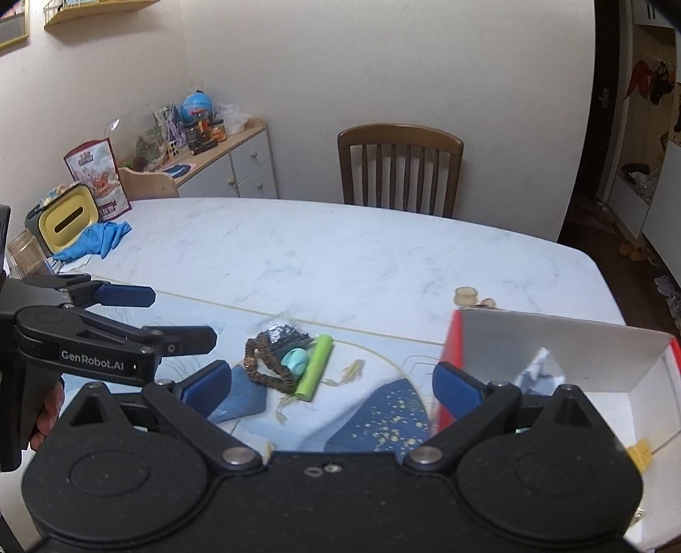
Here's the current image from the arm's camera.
What's the camera's distance to the spot at <512, 172>?
Options: 1.034 metres | 0.706 metres
1.034 metres
Camera-to-spot at <172, 108> range?
Options: 0.419 metres | 0.991 metres | 0.645 metres
0.991 metres
Where along the depth axis is the spot at <144, 165>, counting from the camera?
Options: 1.233 metres | 0.844 metres
0.844 metres
Judging by depth only, is the spot at <391, 85> nearer to the viewer than the spot at <293, 151>?
Options: Yes | No
Yes
Could you figure out which of the spot at <356, 139> and the spot at <397, 368> is farther away?
Options: the spot at <397, 368> | the spot at <356, 139>
the spot at <356, 139>
Using depth, how far is the spot at <397, 368> from the spot at <356, 139>?
Options: 0.413 metres | 0.622 metres | 0.938 metres
0.938 metres
